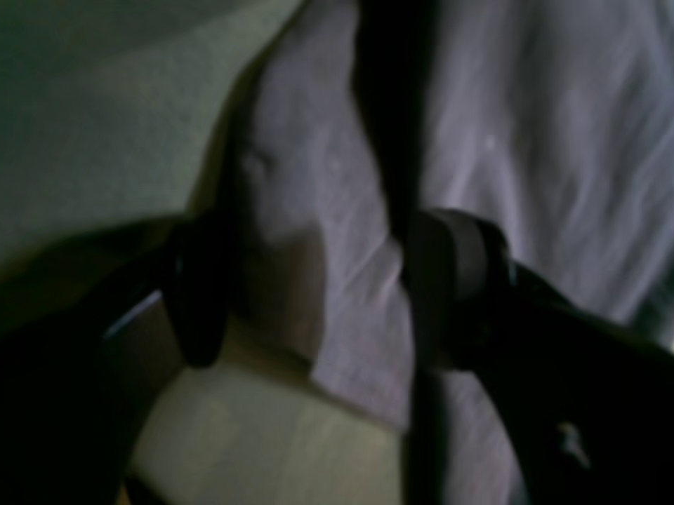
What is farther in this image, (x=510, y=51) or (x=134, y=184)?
(x=510, y=51)

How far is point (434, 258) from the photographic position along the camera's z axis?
88mm

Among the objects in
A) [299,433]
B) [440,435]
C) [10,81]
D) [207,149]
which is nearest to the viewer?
[10,81]

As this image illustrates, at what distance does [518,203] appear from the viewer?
0.181 m

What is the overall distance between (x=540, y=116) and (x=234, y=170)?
0.475ft

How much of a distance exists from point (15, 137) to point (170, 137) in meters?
0.036

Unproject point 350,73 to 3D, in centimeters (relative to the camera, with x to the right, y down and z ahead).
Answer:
(0.5, -6.5, 13.9)

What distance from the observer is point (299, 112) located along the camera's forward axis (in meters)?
0.129

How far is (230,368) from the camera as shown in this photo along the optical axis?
0.422ft

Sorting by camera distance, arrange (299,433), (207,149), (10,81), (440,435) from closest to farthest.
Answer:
(10,81) < (207,149) < (299,433) < (440,435)

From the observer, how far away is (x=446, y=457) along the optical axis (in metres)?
0.186

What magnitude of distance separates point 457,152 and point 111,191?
4.85 inches

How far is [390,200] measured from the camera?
0.497ft

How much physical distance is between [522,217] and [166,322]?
0.544ft

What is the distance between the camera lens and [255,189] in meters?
0.121

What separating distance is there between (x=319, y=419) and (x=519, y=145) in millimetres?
149

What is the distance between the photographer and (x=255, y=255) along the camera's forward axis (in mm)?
124

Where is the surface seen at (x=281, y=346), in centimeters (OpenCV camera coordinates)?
(-2.0, 3.4, 13.7)

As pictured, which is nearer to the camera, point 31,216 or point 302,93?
point 31,216

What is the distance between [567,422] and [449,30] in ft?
0.482

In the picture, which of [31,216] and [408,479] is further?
[408,479]

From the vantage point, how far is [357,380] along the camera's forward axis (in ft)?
0.521

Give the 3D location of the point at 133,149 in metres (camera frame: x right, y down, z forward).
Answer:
(-0.057, -0.029, 0.104)
